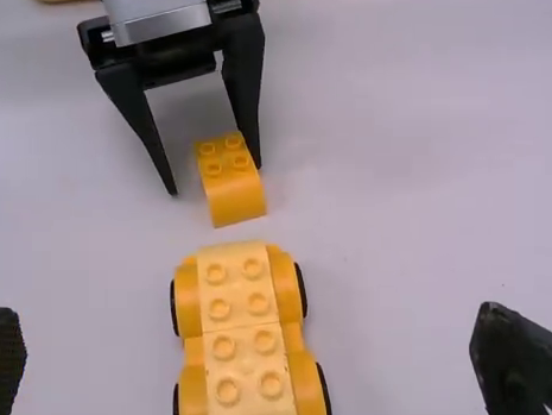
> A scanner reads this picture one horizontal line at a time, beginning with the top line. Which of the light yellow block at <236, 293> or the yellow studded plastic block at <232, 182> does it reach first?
the yellow studded plastic block
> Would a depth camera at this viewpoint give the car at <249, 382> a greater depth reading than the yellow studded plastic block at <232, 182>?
no
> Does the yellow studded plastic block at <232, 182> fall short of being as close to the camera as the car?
yes
